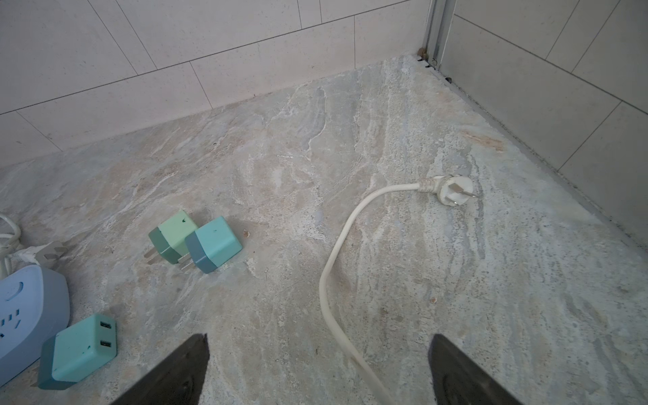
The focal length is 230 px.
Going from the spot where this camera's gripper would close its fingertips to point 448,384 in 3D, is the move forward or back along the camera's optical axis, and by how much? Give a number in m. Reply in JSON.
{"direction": "back", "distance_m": 0.017}

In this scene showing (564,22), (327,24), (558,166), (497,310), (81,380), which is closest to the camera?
(497,310)

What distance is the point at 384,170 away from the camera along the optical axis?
28.9cm

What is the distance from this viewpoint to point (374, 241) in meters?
0.24

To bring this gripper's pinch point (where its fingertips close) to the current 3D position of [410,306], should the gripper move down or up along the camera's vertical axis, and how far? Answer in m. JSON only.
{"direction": "down", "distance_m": 0.022}

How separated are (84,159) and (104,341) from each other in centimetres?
37.8

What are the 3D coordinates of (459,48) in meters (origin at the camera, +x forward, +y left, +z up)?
(0.414, -0.268, 0.289)

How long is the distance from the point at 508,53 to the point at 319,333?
44.4 centimetres

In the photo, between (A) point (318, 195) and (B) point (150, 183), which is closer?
(A) point (318, 195)

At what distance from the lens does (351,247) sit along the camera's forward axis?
237 mm

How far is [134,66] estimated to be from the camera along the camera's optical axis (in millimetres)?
409

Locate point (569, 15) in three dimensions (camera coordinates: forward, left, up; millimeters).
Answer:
(258, -289, 214)

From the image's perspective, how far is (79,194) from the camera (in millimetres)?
364

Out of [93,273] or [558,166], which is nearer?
[93,273]

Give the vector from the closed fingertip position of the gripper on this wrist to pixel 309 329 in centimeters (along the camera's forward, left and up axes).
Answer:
(10.6, 0.1, -4.2)

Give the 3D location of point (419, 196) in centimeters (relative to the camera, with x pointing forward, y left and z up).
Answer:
(25.9, -12.2, 2.2)

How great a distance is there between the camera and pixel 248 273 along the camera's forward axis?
240 mm

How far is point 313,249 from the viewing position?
0.799 feet

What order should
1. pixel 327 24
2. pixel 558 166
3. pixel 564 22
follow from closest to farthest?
pixel 564 22 < pixel 558 166 < pixel 327 24

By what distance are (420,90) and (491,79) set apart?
0.11 m

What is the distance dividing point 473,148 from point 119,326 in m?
0.44

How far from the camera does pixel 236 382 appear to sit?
0.19m

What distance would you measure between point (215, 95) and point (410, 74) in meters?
0.38

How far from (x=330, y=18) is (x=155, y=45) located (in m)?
0.31

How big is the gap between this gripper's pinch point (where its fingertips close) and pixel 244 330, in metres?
0.14

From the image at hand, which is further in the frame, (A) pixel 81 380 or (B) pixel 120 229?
(B) pixel 120 229

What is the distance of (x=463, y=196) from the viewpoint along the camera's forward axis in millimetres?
228
